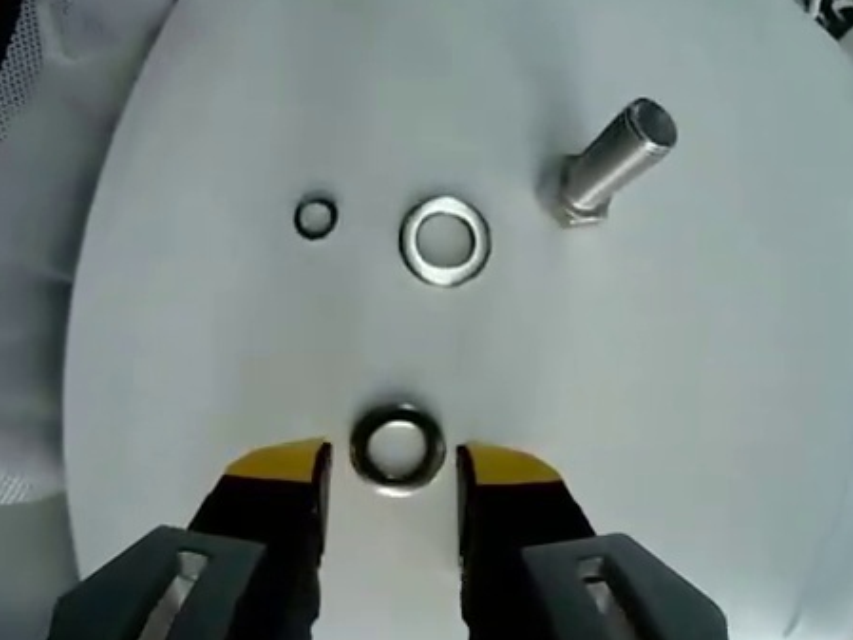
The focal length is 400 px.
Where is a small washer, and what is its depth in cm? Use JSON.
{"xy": [443, 276], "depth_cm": 14.7}
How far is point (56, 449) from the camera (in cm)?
18.6
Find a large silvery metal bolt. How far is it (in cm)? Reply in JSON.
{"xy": [641, 133], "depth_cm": 9.0}
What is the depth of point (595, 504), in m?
0.13
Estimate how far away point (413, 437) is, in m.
0.14
